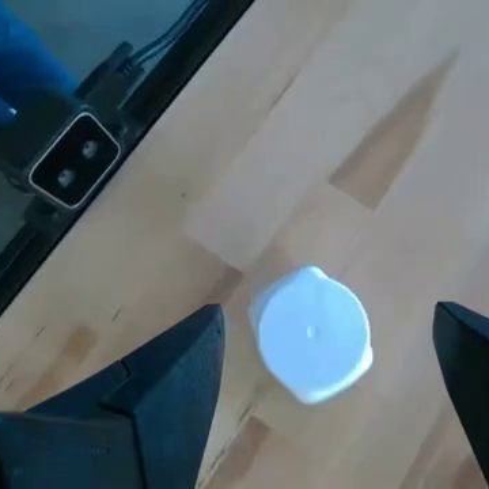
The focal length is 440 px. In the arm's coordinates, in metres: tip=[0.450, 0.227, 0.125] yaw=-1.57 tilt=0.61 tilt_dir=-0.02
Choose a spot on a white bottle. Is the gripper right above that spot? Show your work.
White bottle: at (314, 334)
Where the gripper would land: (321, 332)
Error right in the picture ≈ -0.002 m
Error up in the picture ≈ 0.000 m
Picture right, in the arm's axes = (cos(yaw), sin(yaw)) = (cos(-1.57), sin(-1.57)) = (0.001, -1.000)
Picture up, in the arm's axes = (-sin(yaw), cos(yaw)) = (1.000, 0.001)
Move = error right × picture right + error up × picture up = -0.002 × (0.001, -1.000) + 0.000 × (1.000, 0.001) = (0.000, 0.002) m
Target = tip + move = (0.450, 0.227) + (0.000, 0.002) = (0.450, 0.229) m
Distance to move = √(0.000² + 0.002²) = 0.002 m
Lined up (within 0.02 m)? 0.002 < 0.02, so yes
